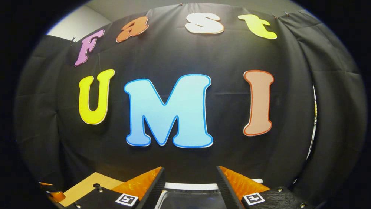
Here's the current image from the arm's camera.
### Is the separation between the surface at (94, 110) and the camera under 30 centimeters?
No

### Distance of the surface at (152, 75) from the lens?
47 centimeters

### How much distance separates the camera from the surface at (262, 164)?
45 centimeters

